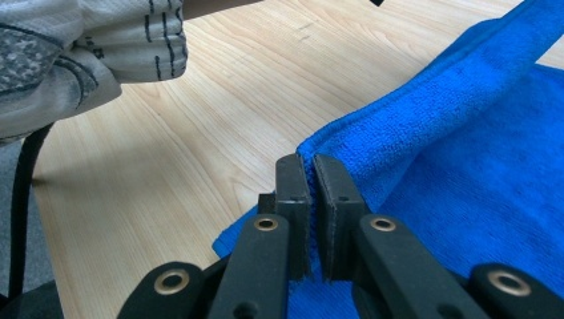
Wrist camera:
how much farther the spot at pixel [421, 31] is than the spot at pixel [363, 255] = 25.1cm
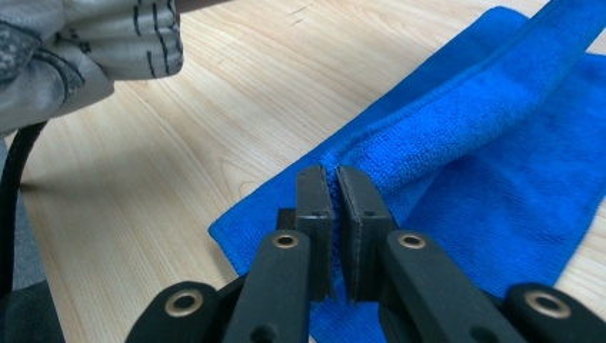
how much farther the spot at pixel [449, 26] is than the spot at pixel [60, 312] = 12.8cm
